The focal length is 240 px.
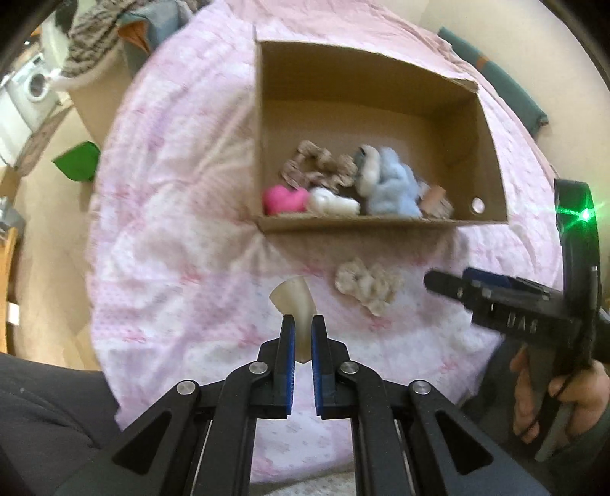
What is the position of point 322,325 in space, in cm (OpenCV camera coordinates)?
(1.0, 3.2, 11.0)

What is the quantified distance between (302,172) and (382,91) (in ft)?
0.512

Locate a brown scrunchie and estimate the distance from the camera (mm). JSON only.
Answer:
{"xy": [316, 168], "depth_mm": 260}

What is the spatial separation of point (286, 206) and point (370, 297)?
0.118 m

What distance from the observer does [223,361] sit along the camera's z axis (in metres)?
0.188

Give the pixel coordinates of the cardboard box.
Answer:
[381, 223]

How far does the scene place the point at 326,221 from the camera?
0.599 ft

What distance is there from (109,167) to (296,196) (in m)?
0.263

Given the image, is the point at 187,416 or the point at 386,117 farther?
the point at 386,117

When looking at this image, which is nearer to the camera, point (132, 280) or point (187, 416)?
point (187, 416)

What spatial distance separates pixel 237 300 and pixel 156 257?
0.099 metres

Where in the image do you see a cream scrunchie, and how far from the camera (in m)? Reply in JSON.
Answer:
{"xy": [365, 285], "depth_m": 0.216}

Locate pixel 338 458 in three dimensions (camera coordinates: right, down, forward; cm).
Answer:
(3.2, 17.5, 15.0)

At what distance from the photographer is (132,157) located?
23.0cm

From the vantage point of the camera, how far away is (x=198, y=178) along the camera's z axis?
0.250 meters

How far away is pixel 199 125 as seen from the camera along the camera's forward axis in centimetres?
27.2

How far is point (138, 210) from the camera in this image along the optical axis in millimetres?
234

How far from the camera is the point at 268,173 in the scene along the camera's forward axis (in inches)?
9.97

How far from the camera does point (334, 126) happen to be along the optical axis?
0.264 m

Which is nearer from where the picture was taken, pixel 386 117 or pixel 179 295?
pixel 179 295
